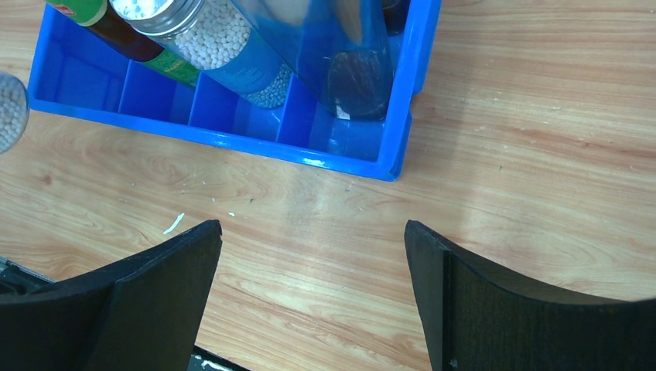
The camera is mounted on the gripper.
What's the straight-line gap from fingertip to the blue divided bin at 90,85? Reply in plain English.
Looks like 333 mm.
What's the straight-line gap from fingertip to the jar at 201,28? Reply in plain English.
Looks like 133 mm.
